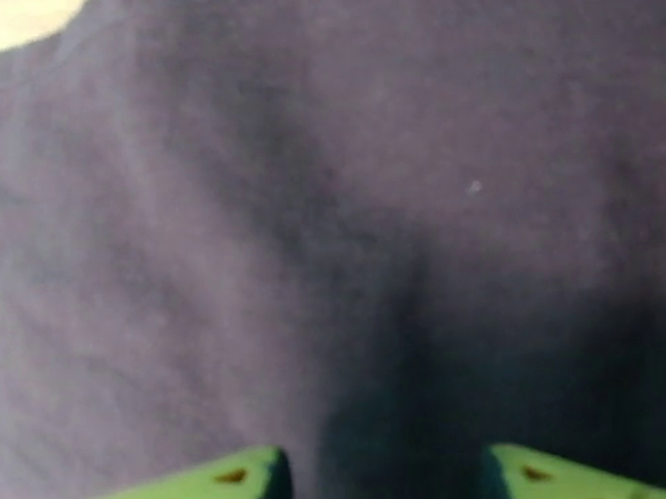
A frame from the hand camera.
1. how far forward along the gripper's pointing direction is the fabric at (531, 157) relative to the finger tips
31 millimetres.
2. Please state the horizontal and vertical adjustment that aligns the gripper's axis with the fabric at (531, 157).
23 millimetres right, 46 millimetres up.
